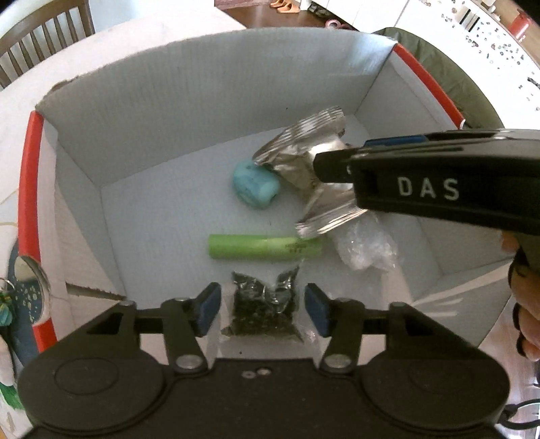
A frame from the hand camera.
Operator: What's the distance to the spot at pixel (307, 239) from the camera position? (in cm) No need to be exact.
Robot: Roughly 18 cm from the viewpoint.
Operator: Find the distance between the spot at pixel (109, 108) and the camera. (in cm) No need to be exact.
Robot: The depth is 12 cm.
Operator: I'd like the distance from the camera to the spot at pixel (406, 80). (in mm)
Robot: About 163 mm.
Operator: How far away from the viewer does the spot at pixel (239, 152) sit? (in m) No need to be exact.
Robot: I'd say 0.21 m.
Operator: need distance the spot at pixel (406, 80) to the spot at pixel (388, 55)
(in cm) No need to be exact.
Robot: They're about 3 cm apart.
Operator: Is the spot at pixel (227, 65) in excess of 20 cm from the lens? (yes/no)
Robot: No
